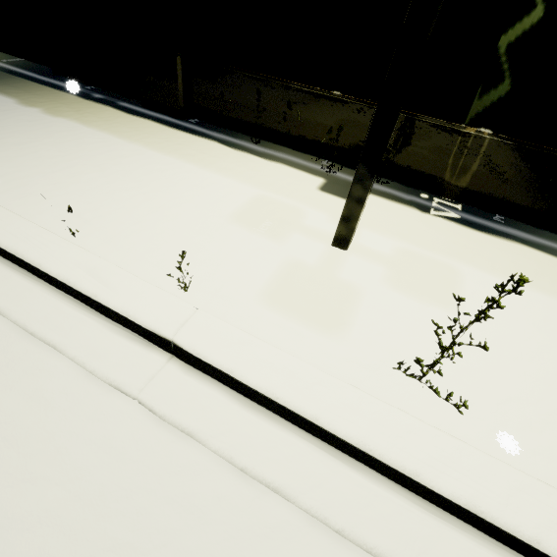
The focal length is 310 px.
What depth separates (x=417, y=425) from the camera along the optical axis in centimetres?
210

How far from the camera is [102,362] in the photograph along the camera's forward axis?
7.60ft

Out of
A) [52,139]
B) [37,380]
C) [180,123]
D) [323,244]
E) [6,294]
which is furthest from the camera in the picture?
[180,123]

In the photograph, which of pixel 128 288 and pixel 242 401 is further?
pixel 128 288

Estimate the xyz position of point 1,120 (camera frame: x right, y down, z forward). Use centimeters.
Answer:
(-418, -239, 453)

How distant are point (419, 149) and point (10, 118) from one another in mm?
6126

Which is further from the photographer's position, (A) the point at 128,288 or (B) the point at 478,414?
(A) the point at 128,288

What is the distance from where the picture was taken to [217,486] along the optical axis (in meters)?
1.95

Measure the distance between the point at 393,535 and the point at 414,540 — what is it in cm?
11

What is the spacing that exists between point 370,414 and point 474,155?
12.5 feet

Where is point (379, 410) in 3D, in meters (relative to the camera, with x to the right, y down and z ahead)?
(0.67, 0.87, 2.14)

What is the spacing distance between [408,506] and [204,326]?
5.71 ft

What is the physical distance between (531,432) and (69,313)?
3.56m

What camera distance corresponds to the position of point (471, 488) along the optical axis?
6.21 ft

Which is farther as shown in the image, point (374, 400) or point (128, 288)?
point (128, 288)

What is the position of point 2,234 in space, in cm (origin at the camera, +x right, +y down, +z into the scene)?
(-254, -41, 279)

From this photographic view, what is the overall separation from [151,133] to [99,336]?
3.79 m

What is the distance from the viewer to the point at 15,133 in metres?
4.28

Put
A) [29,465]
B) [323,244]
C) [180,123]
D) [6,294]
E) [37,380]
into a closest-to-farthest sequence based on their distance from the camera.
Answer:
[29,465]
[37,380]
[6,294]
[323,244]
[180,123]

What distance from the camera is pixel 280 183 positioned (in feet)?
14.1

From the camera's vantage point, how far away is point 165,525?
1781 mm

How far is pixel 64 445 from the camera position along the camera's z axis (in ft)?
6.45

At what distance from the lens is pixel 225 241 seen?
10.6 feet
